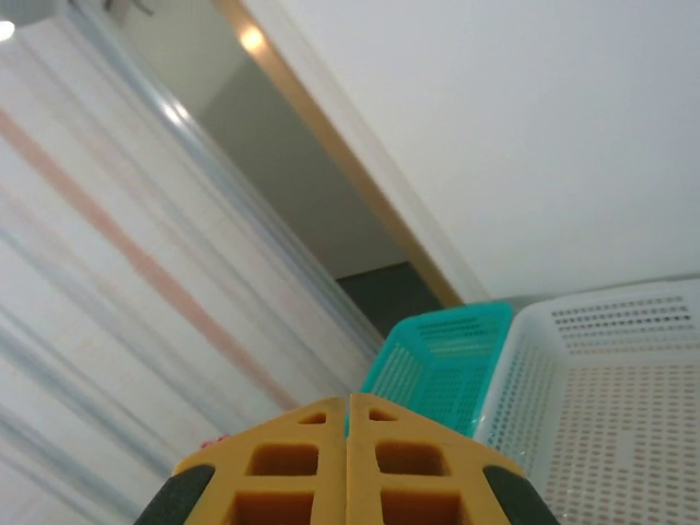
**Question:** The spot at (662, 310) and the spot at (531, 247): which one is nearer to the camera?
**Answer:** The spot at (662, 310).

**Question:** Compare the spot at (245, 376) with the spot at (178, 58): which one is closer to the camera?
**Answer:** I'd say the spot at (245, 376).

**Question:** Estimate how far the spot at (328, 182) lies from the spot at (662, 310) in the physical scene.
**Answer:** Roughly 98.4 inches in a straight line.

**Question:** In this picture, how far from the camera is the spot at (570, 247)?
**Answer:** It's roughly 27.5 inches from the lens.

